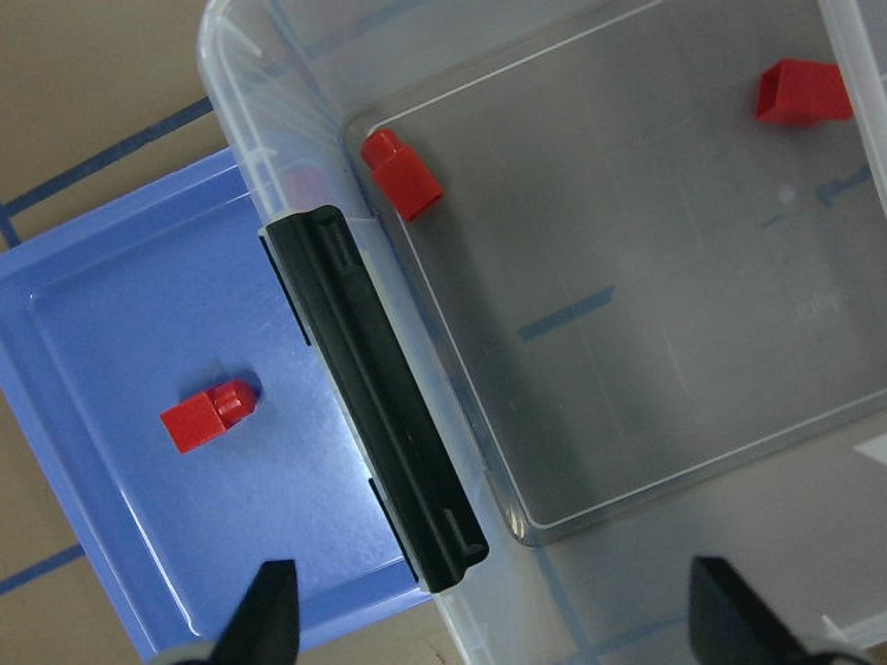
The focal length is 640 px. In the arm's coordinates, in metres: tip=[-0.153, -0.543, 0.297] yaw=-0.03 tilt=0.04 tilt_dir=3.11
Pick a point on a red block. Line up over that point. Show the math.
Red block: pixel (801, 93)
Going straight down, the gripper lands at: (480, 372)
Gap right in the image ≈ 0.206 m
Gap up in the image ≈ 0.183 m
Image right, in the arm's axes = (cos(yaw), sin(yaw)) = (cos(-0.03), sin(-0.03)) = (1.000, -0.030)
Image up, in the arm's axes = (-sin(yaw), cos(yaw)) = (0.030, 1.000)
Move = gap right × image right + gap up × image up = 0.206 × (1.000, -0.030) + 0.183 × (0.030, 1.000) = (0.211, 0.177) m
New position = tip + move = (-0.153, -0.543) + (0.211, 0.177) = (0.058, -0.366) m
Distance to move = √(0.211² + 0.177²) = 0.275 m
Lined up before moving (within 0.02 m)? 0.275 ≥ 0.02, so no
